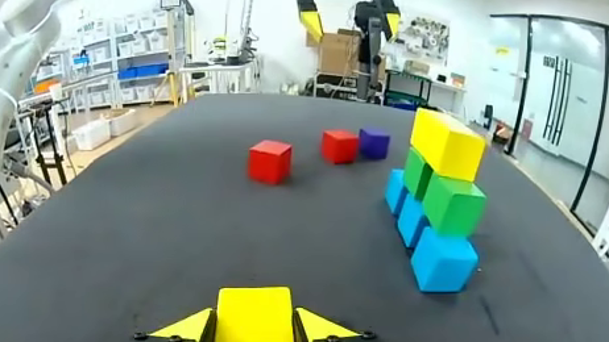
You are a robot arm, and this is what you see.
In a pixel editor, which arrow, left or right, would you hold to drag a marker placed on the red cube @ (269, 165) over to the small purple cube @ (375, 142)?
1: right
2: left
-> 1
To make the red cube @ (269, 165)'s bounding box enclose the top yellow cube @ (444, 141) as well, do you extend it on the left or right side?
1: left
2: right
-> 2
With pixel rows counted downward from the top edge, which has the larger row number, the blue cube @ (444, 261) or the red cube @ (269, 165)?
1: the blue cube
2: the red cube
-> 1
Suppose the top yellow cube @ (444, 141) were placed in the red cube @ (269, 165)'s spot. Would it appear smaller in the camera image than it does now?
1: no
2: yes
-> 2
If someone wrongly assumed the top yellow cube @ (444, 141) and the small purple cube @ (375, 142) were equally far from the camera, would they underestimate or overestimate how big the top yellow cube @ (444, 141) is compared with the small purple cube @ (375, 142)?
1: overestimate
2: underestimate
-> 1
